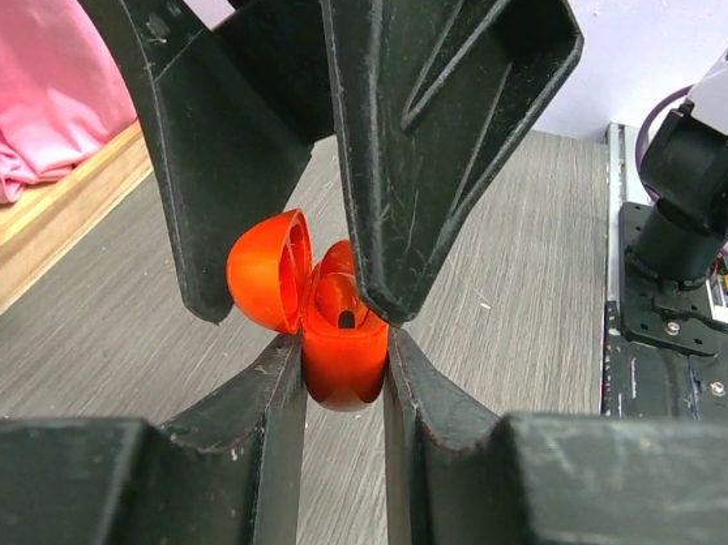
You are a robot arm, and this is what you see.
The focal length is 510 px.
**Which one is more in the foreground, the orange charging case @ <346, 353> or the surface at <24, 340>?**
orange charging case @ <346, 353>

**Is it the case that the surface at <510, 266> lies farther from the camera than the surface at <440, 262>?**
Yes.

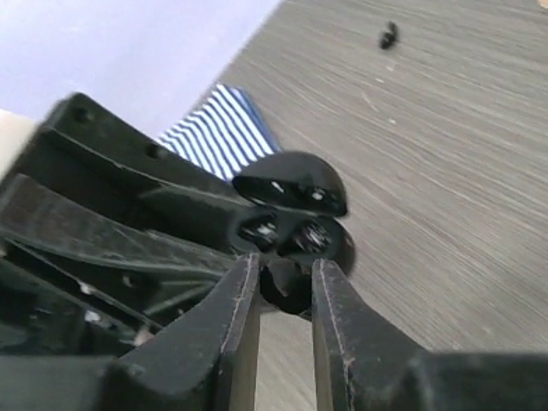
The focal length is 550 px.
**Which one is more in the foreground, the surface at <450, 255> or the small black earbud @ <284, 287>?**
small black earbud @ <284, 287>

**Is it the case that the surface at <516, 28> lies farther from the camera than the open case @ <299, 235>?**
Yes.

